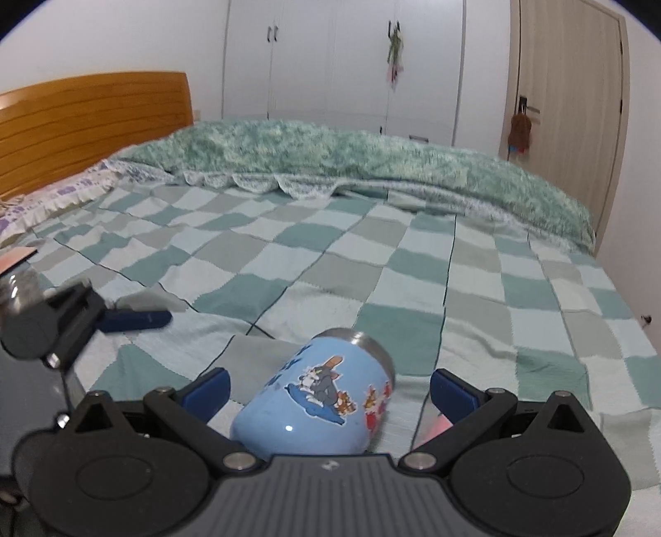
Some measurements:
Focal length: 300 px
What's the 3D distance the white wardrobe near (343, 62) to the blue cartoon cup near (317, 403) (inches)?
85.2 in
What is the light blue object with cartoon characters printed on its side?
It is a light blue cup or tumbler with a metallic rim, lying on its side.
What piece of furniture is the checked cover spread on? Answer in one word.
Bed
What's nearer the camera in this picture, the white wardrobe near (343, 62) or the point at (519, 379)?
The point at (519, 379)
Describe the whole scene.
A robot gripper with black fingers and dark blue pads is in the foreground, reaching over a bed in a bedroom. A blue item with cartoon pictures lies between the fingers on a green, grey and white checked cover. Behind the bed are a wooden headboard, white cupboards and a light wooden door.
